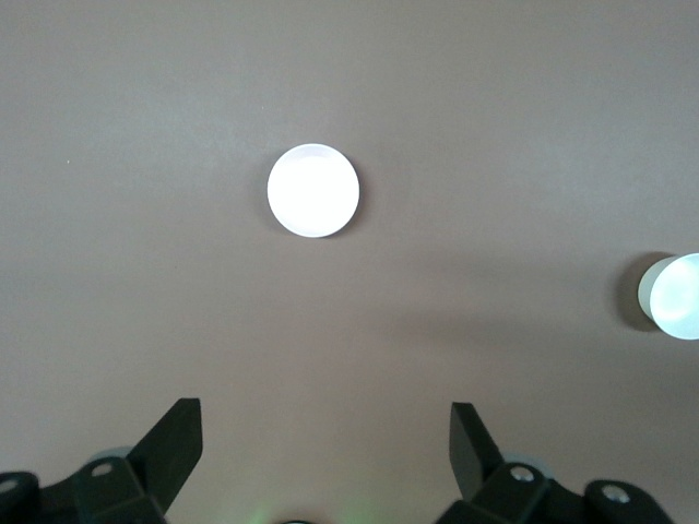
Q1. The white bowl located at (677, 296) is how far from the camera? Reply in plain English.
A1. In this image, the depth of the white bowl located at (677, 296) is roughly 0.564 metres.

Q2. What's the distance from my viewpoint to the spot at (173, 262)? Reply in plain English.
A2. The spot at (173, 262) sits 0.611 metres from the camera.

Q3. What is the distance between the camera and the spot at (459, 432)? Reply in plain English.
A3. The distance between the camera and the spot at (459, 432) comes out to 0.136 metres.

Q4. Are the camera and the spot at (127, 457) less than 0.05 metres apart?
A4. No

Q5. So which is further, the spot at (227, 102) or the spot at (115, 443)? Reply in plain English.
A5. As for the spot at (227, 102) and the spot at (115, 443), the farther away is the spot at (115, 443).

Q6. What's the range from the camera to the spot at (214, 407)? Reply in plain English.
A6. The depth at the spot at (214, 407) is 0.647 metres.

